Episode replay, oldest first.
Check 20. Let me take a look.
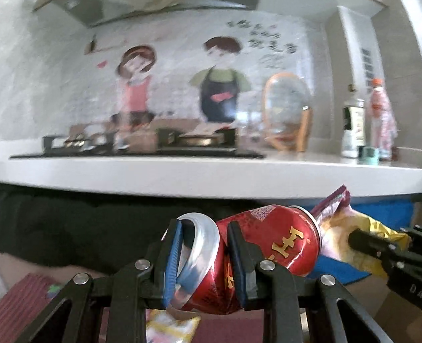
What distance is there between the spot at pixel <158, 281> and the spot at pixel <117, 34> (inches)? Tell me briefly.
Roughly 44.0 inches.
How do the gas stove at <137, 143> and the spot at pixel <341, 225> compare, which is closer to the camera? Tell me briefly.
That would be the spot at pixel <341, 225>.
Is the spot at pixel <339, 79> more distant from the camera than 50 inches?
No
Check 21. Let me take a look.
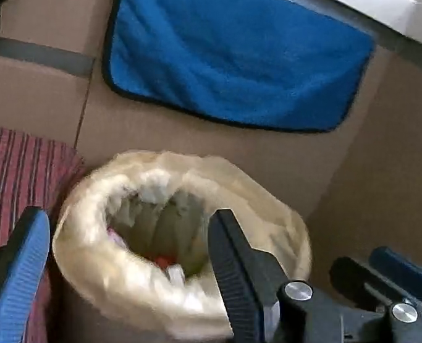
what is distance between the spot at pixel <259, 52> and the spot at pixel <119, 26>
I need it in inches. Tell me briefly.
About 6.7 inches.
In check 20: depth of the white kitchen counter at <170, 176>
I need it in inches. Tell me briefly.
11.0 inches, roughly.
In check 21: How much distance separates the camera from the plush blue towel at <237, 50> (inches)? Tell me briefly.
17.2 inches.
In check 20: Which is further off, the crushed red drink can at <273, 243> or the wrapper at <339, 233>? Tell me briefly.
The wrapper is farther.
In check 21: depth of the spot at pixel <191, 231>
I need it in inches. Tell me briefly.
Around 20.3 inches.
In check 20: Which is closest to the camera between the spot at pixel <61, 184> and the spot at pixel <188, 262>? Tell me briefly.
The spot at pixel <188, 262> is nearer the lens.
